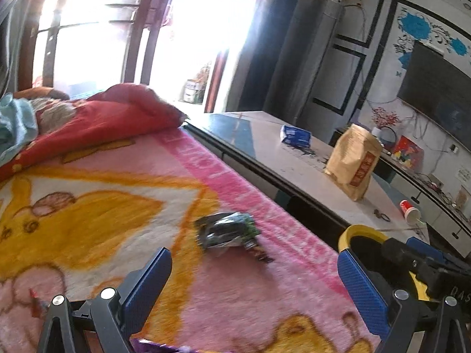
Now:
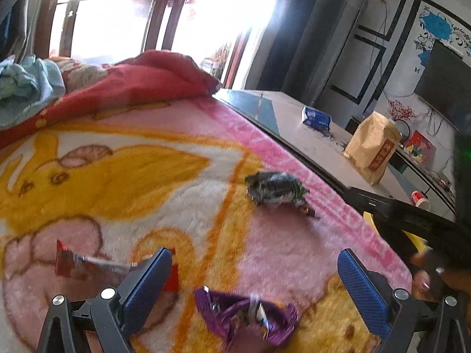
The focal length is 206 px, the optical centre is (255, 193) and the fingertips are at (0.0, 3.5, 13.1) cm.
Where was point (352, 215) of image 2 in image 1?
[318, 247]
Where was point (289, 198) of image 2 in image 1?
[238, 242]
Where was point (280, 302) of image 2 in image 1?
[218, 352]
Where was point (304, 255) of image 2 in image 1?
[254, 301]
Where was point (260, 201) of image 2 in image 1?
[206, 247]
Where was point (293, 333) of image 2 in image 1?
out of view
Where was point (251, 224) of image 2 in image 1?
[196, 272]
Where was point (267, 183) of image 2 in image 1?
[215, 227]
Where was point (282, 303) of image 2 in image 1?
out of view
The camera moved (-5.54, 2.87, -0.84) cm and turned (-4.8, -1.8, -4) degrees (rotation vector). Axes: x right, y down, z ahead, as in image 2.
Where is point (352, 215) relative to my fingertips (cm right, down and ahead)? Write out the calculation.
Match in image 1: (318, 247)
Lens distortion: too large to triangulate
Depth by eye ~ 29.6 cm
Right of the camera ~ 15.2 cm
Down from the camera ~ 3.3 cm
From the fingertips = (right, down, depth) - fingertips = (15.2, 3.3, 29.6) - (0.0, 3.5, 13.1) = (15.2, -0.2, 16.5) cm
Is that point where the fingertips would close? no
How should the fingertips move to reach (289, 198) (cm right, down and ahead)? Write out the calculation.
Match in image 1: (238, 242)
Lens distortion: small
Corrected for the turn = (238, 242) rotated by (4.8, 1.8, 4) degrees = (242, 223)
Disparity in x = 242 - 289 = -47 px
Pixels from centre = 242 - 255 = -13 px
Depth = (focal length * move right - pixels from centre * move ahead) / disparity = (206 * (-5.54) - (-13) * (-0.84)) / (-47) = (-1141.24 - 10.92) / (-47) = -1152.16 / (-47) = 24.5 cm
Right of the camera = (x - centre x) * depth / focal length = (289 - 255) * 24.5 / 206 = 4.0 cm
Down from the camera = (y - centre y) * depth / focal length = (198 - 193) * 24.5 / 206 = 0.6 cm
From the fingertips = (right, down, depth) - fingertips = (4.0, 0.6, 24.5) - (0.0, 3.5, 13.1) = (4.0, -2.9, 11.4) cm
Is that point where the fingertips would close? no
